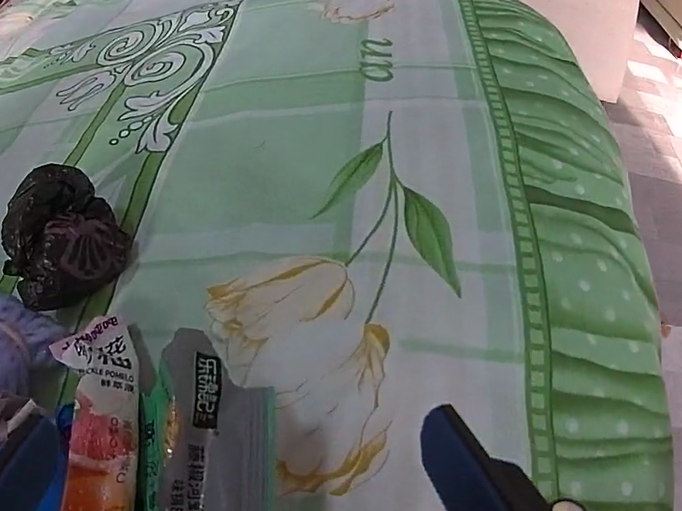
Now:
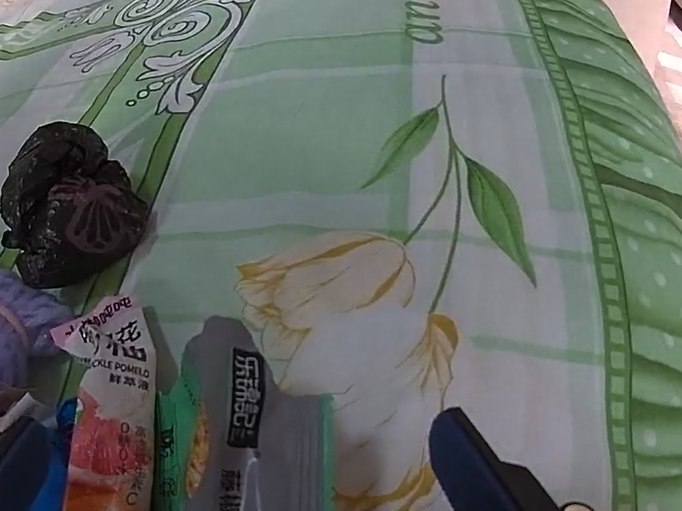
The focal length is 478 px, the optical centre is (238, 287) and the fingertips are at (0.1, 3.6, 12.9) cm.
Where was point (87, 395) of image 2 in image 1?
[82, 396]
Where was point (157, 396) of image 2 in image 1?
[140, 397]
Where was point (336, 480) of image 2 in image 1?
[287, 460]
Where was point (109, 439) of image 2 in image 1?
[101, 431]
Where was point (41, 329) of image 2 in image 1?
[40, 345]
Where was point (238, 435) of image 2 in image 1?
[201, 418]
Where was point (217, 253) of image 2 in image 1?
[190, 277]
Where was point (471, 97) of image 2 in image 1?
[414, 131]
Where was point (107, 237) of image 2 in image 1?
[95, 266]
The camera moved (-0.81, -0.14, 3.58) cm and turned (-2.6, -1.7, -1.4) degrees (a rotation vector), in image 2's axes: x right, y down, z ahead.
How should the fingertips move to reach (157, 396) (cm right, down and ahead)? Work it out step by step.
Same point in image 1: (140, 397)
Lens distortion: small
With the camera's turn undone = (140, 397) rotated by (2.6, 1.7, 1.4) degrees = (153, 372)
Disparity in y = 372 - 396 = -24 px
Pixels from centre = 372 - 287 = 85 px
Depth = (focal length * move down - pixels from centre * move ahead) / disparity = (478 * (-0.14) - 85 * 3.58) / (-24) = (-66.92 - 304.3) / (-24) = -371.22 / (-24) = 15.5 cm
Right of the camera ~ -2.7 cm
Down from the camera ~ 3.7 cm
Offset = (right, down, depth) - fingertips = (-2.7, 3.7, 15.5) - (0.1, 3.6, 12.9) = (-2.8, 0.1, 2.6) cm
Is that point where the fingertips would close? no
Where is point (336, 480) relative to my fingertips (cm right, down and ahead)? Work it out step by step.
Same point in image 1: (287, 460)
Lens distortion: too large to triangulate
Depth by eye ~ 14.2 cm
Right of the camera ~ 3.2 cm
Down from the camera ~ 6.2 cm
Offset = (right, down, depth) - fingertips = (3.2, 6.2, 14.2) - (0.1, 3.6, 12.9) = (3.1, 2.6, 1.3) cm
Is that point where the fingertips would close? no
